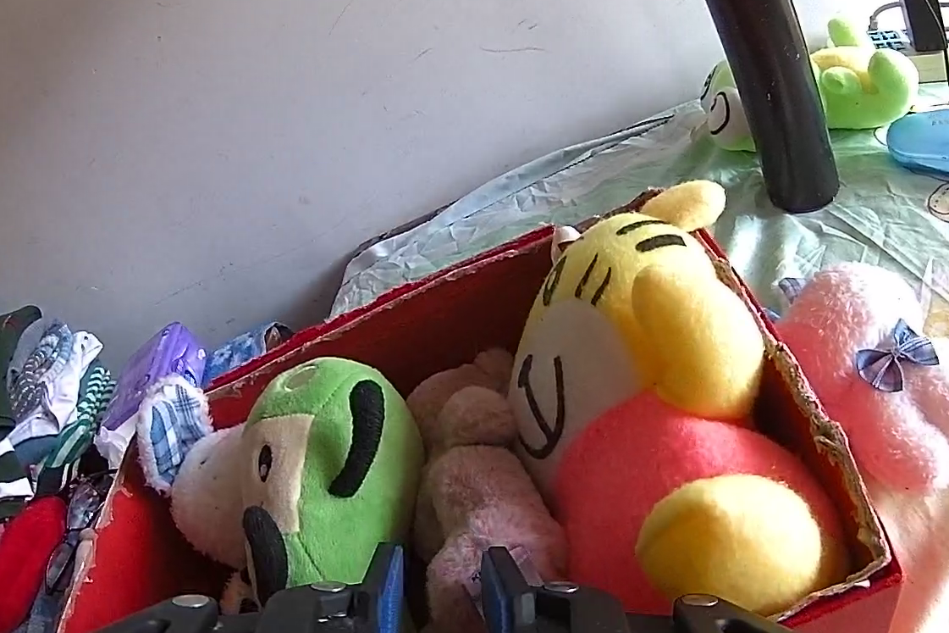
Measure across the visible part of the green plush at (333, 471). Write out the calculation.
Real size ≈ 7.3 cm
Opposite edges: (240, 484), (421, 460)
Size in pixels = √((421 - 240)² + (484 - 460)²) = 183 px
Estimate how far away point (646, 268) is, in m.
0.171
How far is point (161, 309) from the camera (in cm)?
80.5
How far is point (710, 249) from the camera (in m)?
0.199
